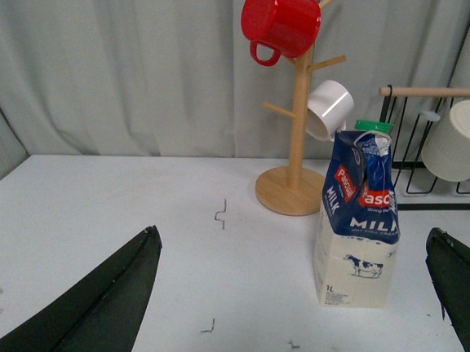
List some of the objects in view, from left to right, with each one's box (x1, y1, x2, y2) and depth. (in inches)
1. white cup: [306, 80, 354, 141]; 18.5 in
2. milk carton: [313, 131, 400, 307]; 11.7 in

